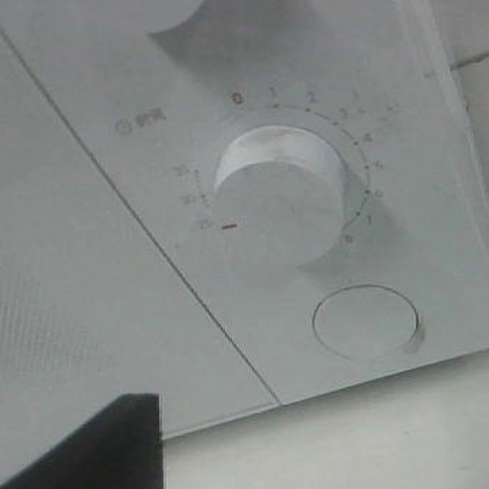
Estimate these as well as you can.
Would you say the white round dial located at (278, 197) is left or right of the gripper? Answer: Left.
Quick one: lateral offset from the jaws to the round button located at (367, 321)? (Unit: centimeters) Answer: Right 0.8 centimetres.
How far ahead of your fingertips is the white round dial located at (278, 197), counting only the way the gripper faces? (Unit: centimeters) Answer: ~7.9 centimetres.
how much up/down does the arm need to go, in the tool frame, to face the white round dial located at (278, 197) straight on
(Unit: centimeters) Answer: Up 2.1 centimetres.
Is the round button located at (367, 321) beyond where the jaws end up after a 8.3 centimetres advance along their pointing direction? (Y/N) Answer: Y.
